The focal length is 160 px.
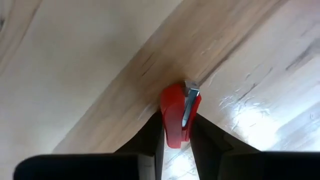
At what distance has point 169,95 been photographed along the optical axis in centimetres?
8.5

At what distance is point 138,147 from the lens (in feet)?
0.20

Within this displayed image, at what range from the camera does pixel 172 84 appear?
0.322 feet

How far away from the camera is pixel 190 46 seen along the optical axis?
8.9cm

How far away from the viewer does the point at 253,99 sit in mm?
116

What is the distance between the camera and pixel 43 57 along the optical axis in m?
0.08

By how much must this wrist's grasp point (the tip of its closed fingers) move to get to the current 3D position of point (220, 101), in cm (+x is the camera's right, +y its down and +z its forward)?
(2.9, -1.0, 0.3)

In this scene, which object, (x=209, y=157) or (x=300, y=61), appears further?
(x=300, y=61)

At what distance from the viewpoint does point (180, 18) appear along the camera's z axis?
0.265 ft

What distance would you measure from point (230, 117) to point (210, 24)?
0.07 meters

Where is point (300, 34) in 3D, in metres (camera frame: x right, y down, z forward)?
(0.082, -0.033, 0.095)

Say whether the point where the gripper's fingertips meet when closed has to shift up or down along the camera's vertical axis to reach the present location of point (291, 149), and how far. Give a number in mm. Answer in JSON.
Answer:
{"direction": "down", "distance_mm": 40}

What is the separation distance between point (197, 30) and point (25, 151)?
134mm

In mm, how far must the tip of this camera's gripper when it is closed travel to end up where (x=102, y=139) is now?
55

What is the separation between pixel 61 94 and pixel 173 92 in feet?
0.21

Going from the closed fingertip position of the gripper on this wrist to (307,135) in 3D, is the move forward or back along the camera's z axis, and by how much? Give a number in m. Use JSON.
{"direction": "forward", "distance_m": 0.039}

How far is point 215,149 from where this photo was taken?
0.205 ft

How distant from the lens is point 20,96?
0.09 m

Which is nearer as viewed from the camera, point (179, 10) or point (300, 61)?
point (179, 10)

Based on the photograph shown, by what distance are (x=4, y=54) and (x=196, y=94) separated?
95mm

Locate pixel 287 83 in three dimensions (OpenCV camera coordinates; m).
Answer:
(0.088, -0.005, 0.113)

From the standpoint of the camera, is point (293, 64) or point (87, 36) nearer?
point (87, 36)

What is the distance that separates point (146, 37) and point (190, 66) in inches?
1.20

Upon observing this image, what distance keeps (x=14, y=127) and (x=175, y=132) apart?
9.8 cm

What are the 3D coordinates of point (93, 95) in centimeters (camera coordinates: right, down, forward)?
(-4.1, 0.3, 9.5)
